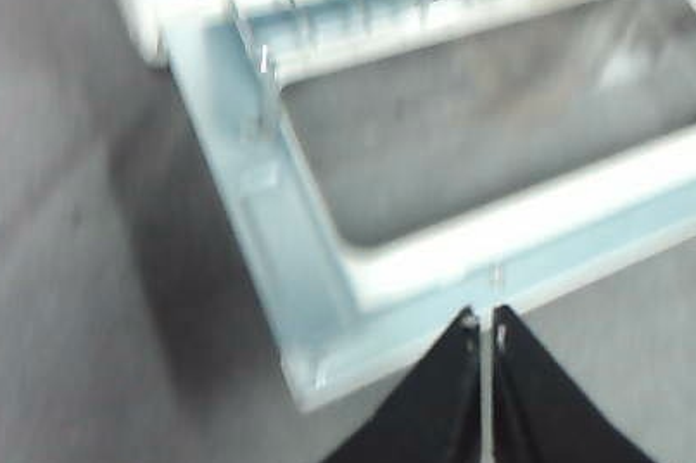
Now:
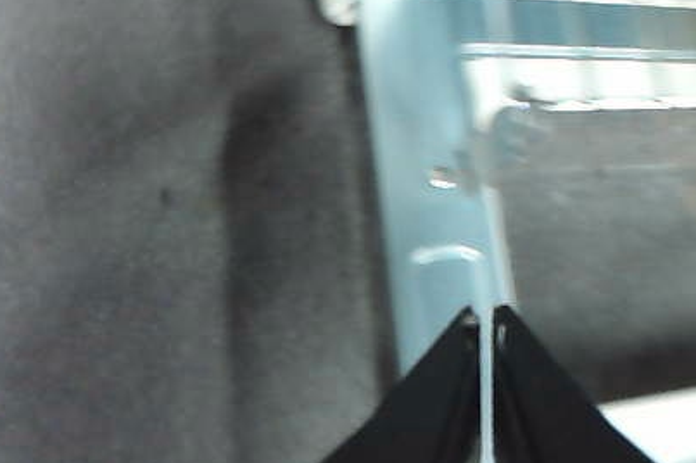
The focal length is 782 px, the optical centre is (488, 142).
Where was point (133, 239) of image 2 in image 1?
[61, 247]
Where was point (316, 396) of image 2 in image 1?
[218, 312]
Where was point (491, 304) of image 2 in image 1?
[300, 204]
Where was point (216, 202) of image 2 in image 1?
[113, 209]
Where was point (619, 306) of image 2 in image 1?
[438, 195]
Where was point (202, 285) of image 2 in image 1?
[117, 263]
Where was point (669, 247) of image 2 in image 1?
[471, 145]
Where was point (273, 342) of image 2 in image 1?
[177, 286]
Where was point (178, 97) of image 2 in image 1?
[69, 149]
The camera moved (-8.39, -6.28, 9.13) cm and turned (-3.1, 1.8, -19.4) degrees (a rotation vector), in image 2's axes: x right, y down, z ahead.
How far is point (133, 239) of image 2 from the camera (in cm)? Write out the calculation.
Same point in image 1: (61, 247)
Lens distortion: small
Without the rotation = (61, 247) rotated by (3.1, -1.8, 19.4) degrees = (26, 52)
Disparity in y = 52 - 239 = -187 px
Pixels from centre = 52 - 142 = -90 px
Depth = (focal length × move down - pixels from centre × move ahead) / disparity = (782 × (-6.28) - (-90) × 9.13) / (-187) = (-4910.96 - (-821.7)) / (-187) = -4089.26 / (-187) = 21.9 cm
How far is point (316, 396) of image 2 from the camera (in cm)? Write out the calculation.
Same point in image 1: (218, 312)
Lens distortion: small
Without the rotation = (218, 312) rotated by (3.1, -1.8, 19.4) degrees = (158, 167)
Disparity in y = 167 - 396 = -229 px
Pixels from centre = 167 - 142 = 25 px
Depth = (focal length × move down - pixels from centre × move ahead) / disparity = (782 × (-6.28) - 25 × 9.13) / (-229) = (-4910.96 - 228.25) / (-229) = -5139.21 / (-229) = 22.4 cm
